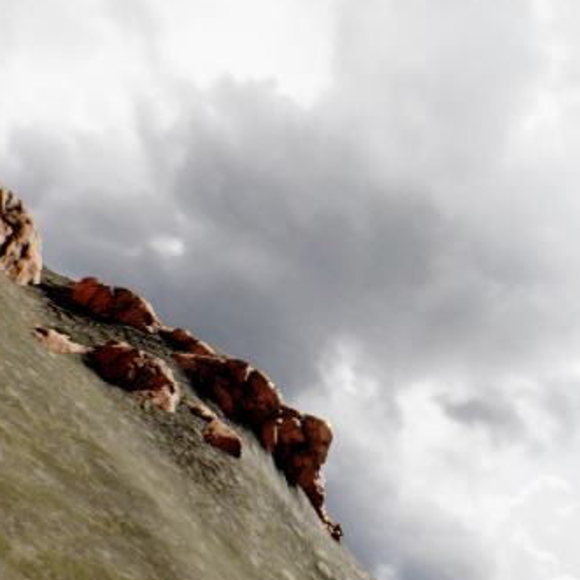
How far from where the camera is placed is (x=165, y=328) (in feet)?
178

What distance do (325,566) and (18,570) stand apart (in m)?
26.2

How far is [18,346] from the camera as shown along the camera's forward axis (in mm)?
30245

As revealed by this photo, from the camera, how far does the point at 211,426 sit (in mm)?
39297

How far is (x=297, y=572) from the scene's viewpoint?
3110 centimetres

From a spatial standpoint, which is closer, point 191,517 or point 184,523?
point 184,523

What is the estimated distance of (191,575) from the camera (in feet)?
60.6

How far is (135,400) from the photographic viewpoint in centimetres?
3773

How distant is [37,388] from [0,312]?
9.43 metres

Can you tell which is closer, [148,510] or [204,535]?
[148,510]

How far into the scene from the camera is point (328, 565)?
3583 centimetres

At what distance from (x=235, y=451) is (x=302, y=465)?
19859 mm

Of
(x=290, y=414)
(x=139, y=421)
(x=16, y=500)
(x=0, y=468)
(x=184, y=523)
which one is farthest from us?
(x=290, y=414)

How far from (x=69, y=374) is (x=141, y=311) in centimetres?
1935

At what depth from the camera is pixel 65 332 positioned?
140ft

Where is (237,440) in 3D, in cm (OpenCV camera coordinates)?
(-322, 1028, 3847)

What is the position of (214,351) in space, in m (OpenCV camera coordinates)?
(-6.68, 6.13, 55.83)

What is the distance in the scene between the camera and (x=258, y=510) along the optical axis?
112ft

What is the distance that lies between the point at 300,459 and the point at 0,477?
42.9m

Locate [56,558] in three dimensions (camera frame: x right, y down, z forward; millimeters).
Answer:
(-5441, 6540, 14460)

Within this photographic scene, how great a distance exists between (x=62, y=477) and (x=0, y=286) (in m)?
24.1

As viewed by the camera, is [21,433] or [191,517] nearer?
[21,433]

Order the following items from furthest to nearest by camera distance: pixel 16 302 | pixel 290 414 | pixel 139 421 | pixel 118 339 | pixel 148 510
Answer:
pixel 290 414 → pixel 118 339 → pixel 16 302 → pixel 139 421 → pixel 148 510
